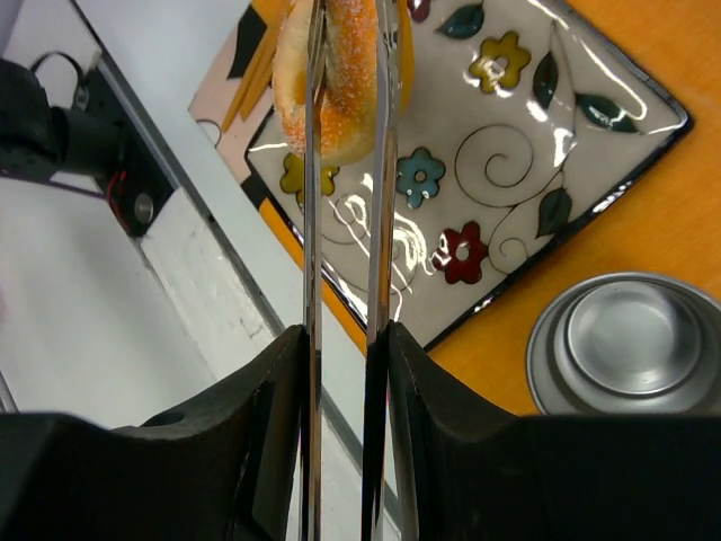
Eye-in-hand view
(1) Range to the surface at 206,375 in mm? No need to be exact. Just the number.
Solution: 427
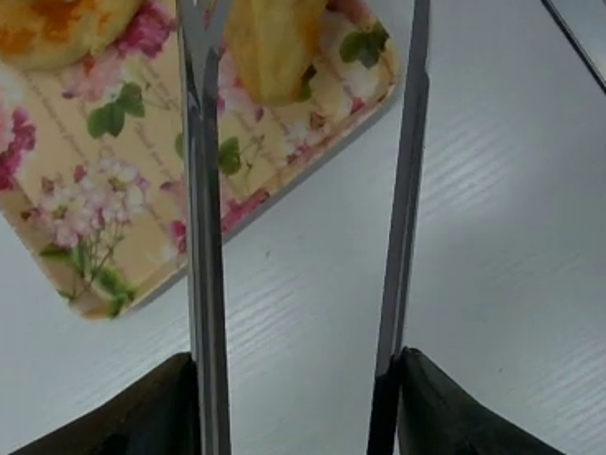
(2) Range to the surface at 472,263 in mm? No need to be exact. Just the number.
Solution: 316
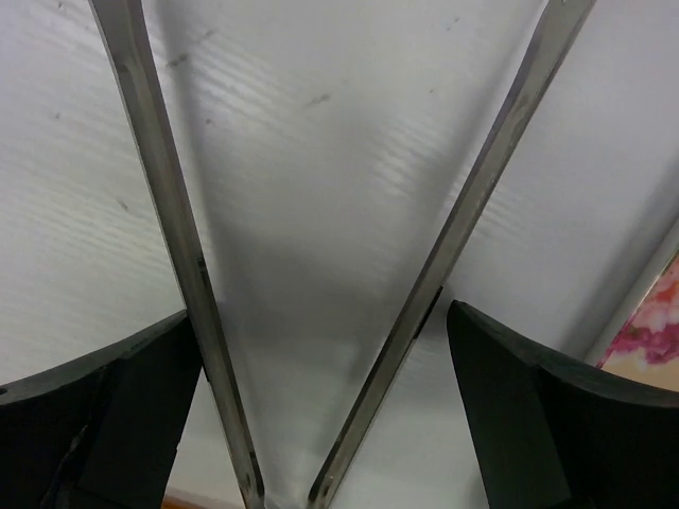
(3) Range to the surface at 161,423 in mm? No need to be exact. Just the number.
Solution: 110
